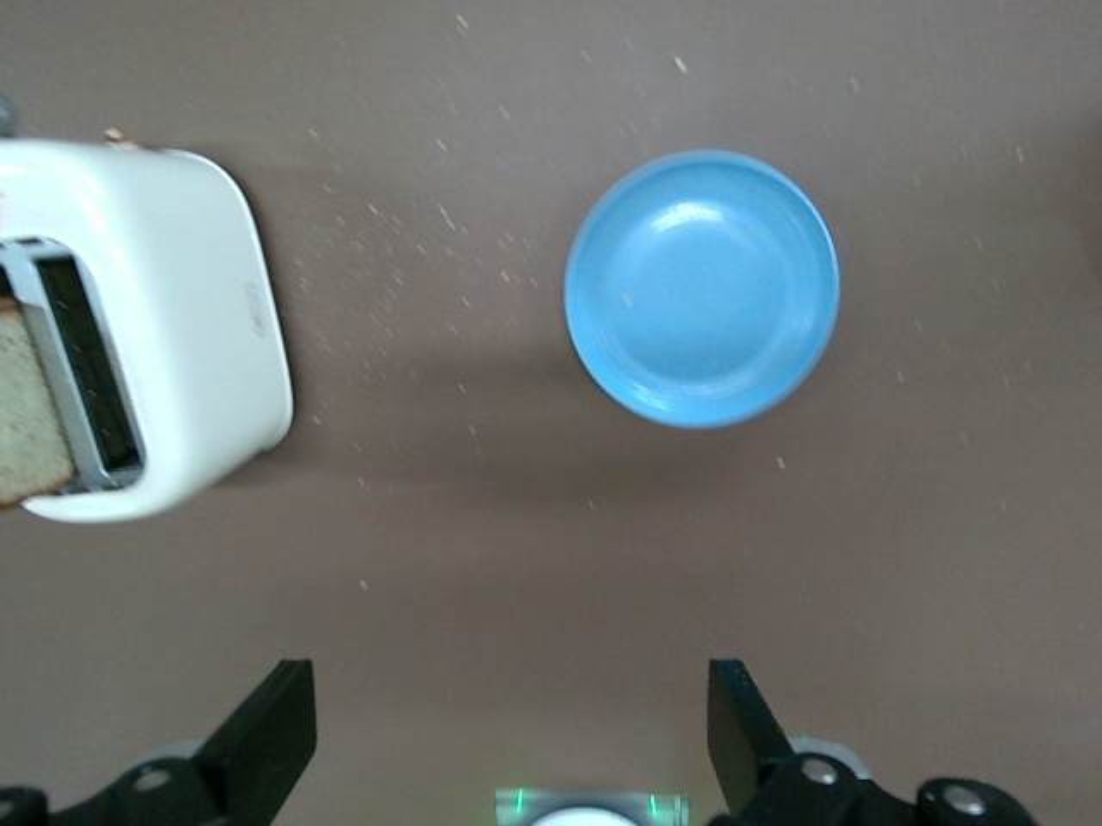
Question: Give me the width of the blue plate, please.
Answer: 0.198 meters

